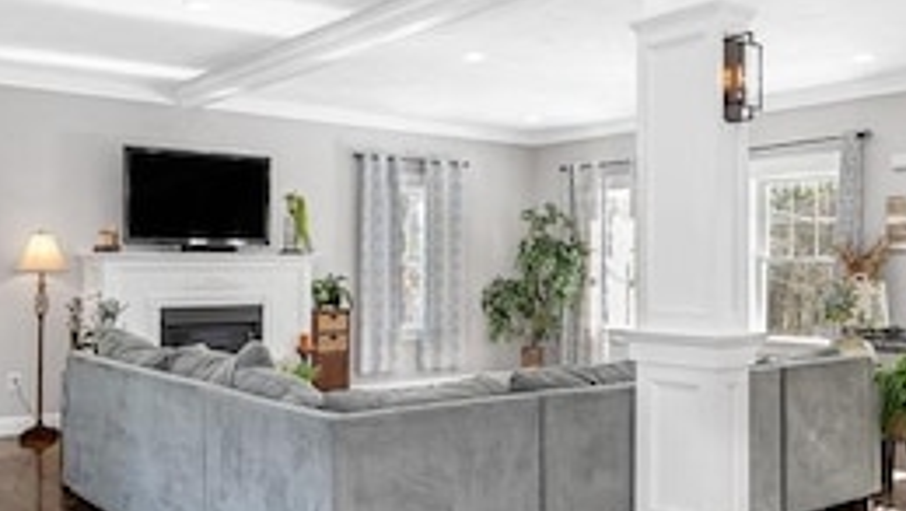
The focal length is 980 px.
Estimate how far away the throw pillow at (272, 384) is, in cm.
357.8
